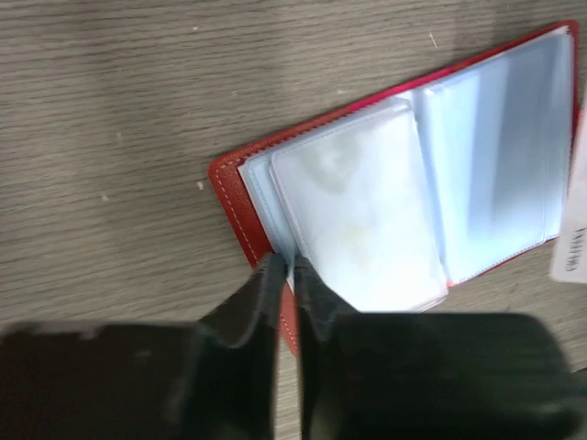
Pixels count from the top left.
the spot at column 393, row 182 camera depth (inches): 5.8
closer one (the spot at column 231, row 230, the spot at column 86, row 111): spot at column 86, row 111
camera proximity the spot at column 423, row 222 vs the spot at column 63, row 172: spot at column 63, row 172
